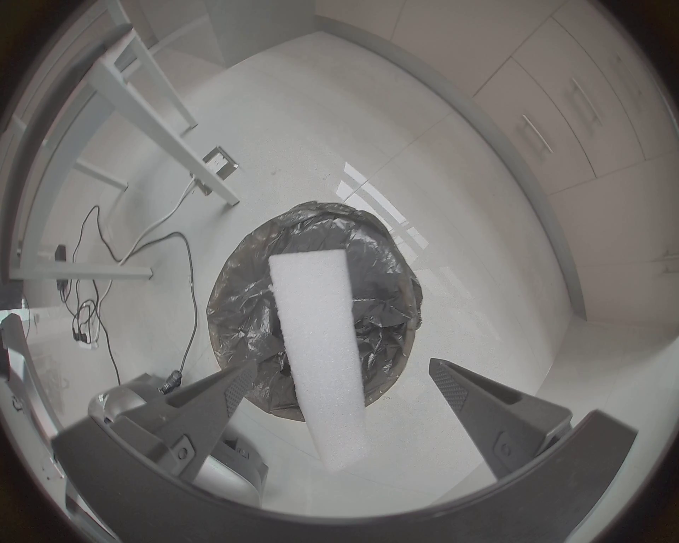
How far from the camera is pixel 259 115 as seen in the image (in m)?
0.422

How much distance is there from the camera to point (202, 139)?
0.399 m

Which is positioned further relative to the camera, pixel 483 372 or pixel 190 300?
pixel 483 372

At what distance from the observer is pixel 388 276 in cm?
18.6

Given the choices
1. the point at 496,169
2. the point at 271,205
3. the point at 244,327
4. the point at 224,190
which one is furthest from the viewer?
the point at 496,169

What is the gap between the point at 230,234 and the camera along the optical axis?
40.5cm

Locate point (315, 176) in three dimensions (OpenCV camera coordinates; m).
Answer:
(-0.061, -0.244, 0.436)

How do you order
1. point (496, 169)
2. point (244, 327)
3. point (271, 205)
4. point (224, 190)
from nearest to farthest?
point (244, 327) < point (224, 190) < point (271, 205) < point (496, 169)

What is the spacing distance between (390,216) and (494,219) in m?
0.404

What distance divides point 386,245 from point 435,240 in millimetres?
358

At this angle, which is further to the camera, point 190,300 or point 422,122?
point 422,122

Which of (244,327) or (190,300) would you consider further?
(190,300)

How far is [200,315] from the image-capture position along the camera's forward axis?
389mm

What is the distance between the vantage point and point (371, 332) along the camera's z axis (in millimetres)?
207

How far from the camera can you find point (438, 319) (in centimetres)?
46.1

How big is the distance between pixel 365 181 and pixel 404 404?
632mm

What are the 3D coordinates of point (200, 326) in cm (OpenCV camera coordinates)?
(-35.7, 13.9, 38.7)

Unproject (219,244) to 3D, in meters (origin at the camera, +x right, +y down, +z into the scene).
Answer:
(-0.297, -0.067, 0.401)

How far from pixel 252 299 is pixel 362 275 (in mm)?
115

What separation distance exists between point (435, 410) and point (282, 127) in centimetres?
97.8

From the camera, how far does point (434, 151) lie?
47.9 centimetres

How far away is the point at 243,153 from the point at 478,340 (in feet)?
2.933

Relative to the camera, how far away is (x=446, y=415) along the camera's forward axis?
45.9 centimetres
